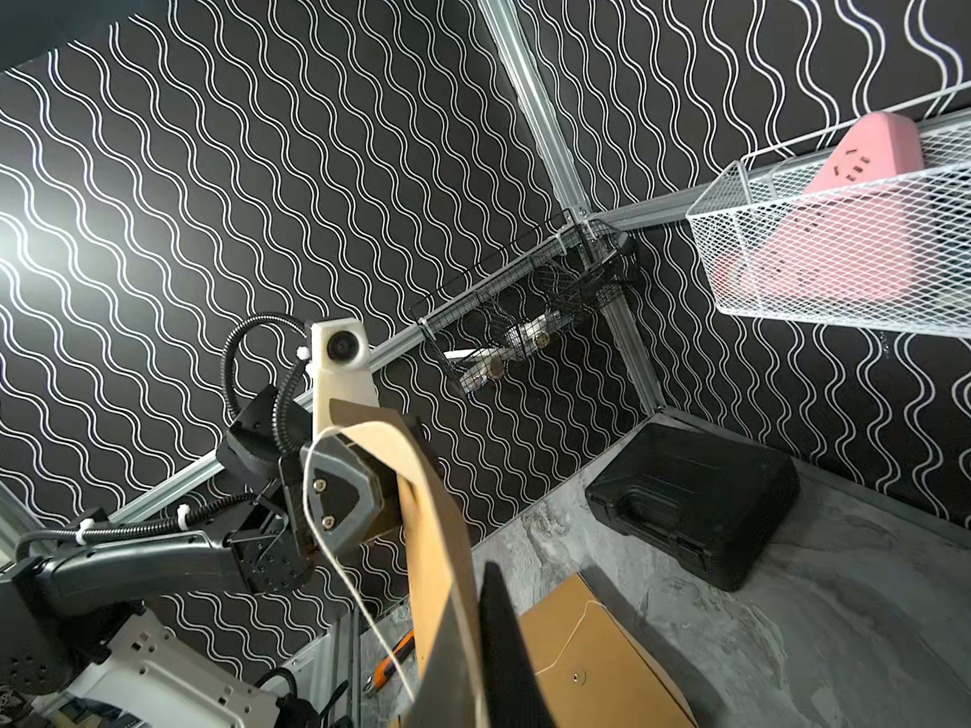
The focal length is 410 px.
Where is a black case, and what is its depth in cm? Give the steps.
Position in the image: (695, 491)
Edge pixels: (659, 548), (722, 437)
Size in pixels = √((722 - 659)² + (548 - 437)²) = 128 px
Actual size ≈ 18.9 cm
Depth = focal length × actual size / size in pixels = 410 × 18.9 / 128 = 60.5 cm
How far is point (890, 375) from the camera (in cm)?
45.2
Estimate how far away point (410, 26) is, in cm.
67.9
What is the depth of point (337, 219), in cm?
67.7
